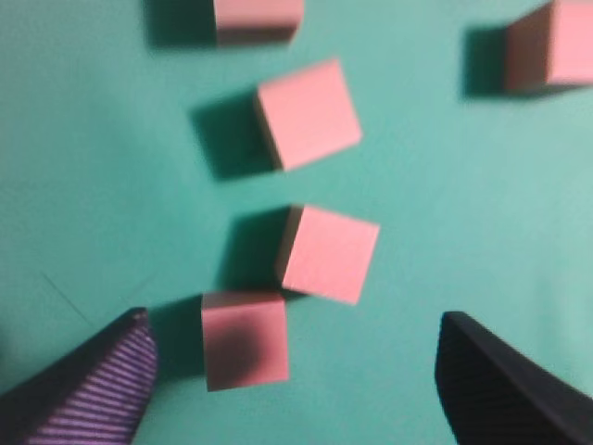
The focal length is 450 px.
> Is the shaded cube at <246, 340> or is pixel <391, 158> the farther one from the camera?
I think pixel <391, 158>.
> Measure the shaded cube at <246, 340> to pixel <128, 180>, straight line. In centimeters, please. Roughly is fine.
roughly 8 cm
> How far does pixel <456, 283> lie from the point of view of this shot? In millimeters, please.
Somewhere near 218 mm.
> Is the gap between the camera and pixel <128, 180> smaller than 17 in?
yep
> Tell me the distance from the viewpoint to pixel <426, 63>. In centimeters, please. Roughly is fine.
Depth: 20 cm.
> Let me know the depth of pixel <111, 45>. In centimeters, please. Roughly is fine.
It's about 18 cm away.
